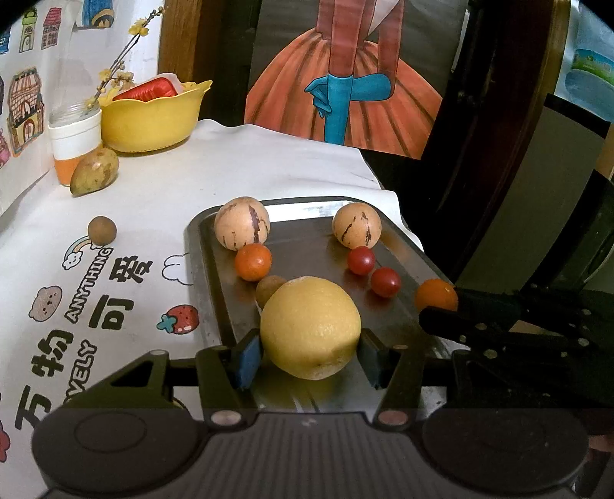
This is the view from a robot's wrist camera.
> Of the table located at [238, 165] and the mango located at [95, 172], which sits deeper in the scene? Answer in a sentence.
Of the two, the table located at [238, 165] and the mango located at [95, 172], the farther is the table.
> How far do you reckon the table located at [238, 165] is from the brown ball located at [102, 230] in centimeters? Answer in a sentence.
Taking depth into account, the table located at [238, 165] and the brown ball located at [102, 230] are 22.6 centimetres apart.
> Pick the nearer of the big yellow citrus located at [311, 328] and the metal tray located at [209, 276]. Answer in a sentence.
For the big yellow citrus located at [311, 328] versus the metal tray located at [209, 276], closer to the camera is the big yellow citrus.
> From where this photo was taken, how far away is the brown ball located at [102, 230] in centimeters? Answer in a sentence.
Judging by eye, the brown ball located at [102, 230] is 20.5 centimetres from the camera.
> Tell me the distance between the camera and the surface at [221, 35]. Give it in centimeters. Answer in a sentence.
Measured from the camera, the surface at [221, 35] is 53.0 centimetres away.
